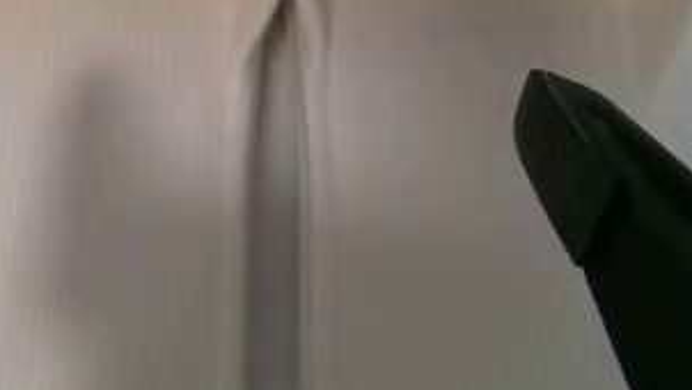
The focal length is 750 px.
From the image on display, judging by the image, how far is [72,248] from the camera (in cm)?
16.4

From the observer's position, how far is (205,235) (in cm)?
17.5

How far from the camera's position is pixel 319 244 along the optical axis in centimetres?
18.6

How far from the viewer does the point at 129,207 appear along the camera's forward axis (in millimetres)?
167

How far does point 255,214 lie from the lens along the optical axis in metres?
0.19

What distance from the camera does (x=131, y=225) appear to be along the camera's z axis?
0.552 feet

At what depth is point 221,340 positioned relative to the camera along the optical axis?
17.0 cm

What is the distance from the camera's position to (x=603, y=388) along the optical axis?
171 millimetres
